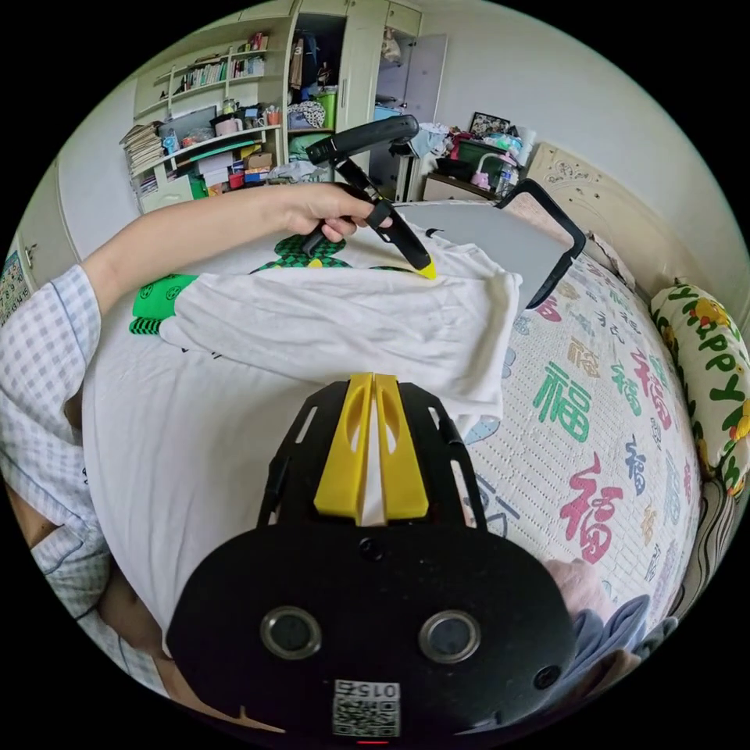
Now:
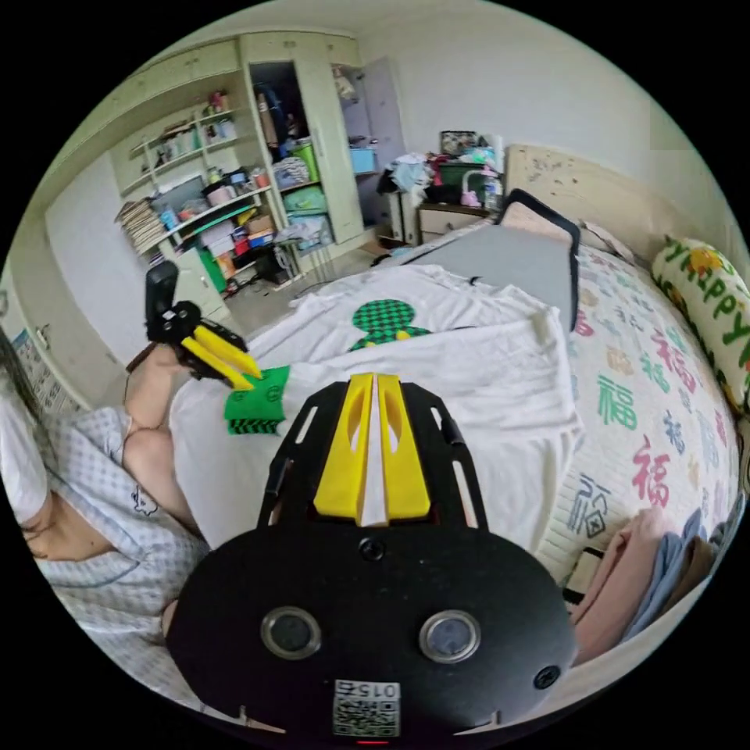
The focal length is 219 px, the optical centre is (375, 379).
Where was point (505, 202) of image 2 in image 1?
[514, 190]
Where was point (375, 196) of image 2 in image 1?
[387, 156]
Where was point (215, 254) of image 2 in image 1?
[208, 183]
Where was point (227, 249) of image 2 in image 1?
[221, 181]
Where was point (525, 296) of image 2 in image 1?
[485, 258]
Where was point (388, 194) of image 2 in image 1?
[400, 156]
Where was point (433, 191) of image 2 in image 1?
[446, 163]
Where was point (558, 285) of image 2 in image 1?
[538, 268]
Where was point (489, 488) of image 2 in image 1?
hidden
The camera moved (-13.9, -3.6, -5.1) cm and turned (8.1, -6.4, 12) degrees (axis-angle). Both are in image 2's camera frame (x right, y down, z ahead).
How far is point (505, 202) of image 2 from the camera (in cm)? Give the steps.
In image 1: (514, 190)
Lens distortion: too large to triangulate
Depth ≈ 97.2 cm
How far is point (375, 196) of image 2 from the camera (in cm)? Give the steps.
In image 1: (387, 156)
Lens distortion: too large to triangulate
Depth ≈ 227.5 cm
